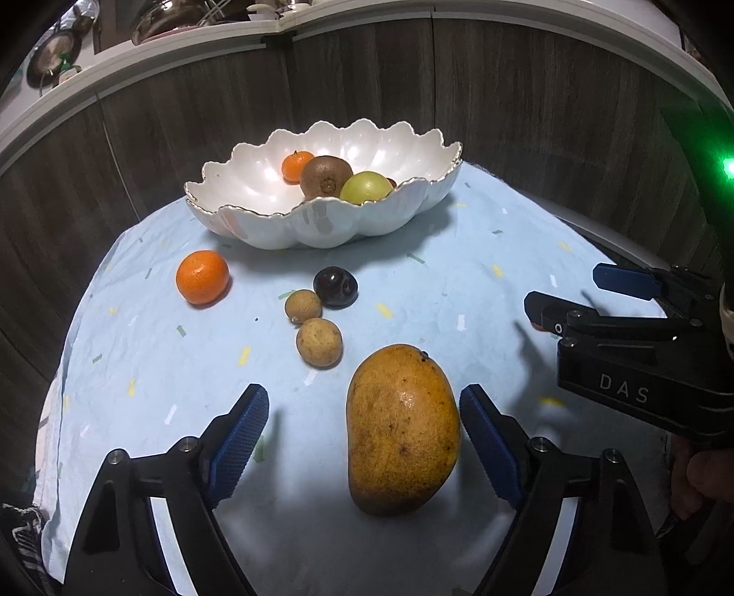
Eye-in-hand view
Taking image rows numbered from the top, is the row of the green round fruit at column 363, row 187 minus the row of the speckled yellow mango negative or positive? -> negative
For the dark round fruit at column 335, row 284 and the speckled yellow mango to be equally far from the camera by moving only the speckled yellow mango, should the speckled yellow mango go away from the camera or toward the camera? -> away from the camera
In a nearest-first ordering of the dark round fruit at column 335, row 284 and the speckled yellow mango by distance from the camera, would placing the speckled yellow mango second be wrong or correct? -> wrong
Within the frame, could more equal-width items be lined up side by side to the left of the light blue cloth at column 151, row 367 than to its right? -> no
